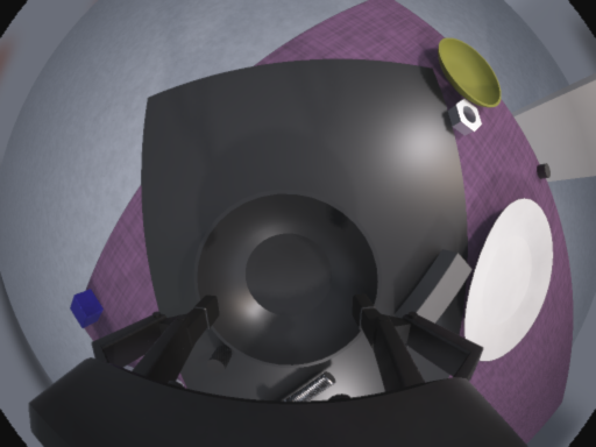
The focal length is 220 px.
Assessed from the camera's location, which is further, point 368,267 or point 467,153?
point 467,153

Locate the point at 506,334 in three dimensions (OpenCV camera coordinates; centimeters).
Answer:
(27.7, 14.7, 16.5)

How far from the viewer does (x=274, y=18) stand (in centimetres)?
91.5

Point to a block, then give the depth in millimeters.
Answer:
(437, 286), 152 millimeters

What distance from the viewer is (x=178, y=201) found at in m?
0.178

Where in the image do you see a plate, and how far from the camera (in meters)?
(510, 279), 0.171 meters

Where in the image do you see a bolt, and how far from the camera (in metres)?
(313,388), 0.165 metres

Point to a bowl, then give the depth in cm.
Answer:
(469,72), 16.4 cm

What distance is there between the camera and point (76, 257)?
98.4 cm

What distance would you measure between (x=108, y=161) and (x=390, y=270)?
154.3 centimetres

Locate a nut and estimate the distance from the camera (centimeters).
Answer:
[461,121], 15.5 centimeters

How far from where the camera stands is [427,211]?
175mm

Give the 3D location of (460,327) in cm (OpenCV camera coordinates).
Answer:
(18.3, 11.7, 17.8)

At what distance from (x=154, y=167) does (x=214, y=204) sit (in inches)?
3.16

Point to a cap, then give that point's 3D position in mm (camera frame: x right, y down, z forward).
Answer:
[219, 359], at (-70, 121, 160)

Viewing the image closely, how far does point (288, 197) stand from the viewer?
0.142 m

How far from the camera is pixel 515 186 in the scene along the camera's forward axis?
0.172 m

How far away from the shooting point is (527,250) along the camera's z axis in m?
0.169

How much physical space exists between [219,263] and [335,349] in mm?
111

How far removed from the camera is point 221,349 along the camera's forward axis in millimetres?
174

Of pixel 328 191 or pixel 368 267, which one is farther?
pixel 328 191

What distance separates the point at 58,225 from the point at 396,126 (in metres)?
2.164
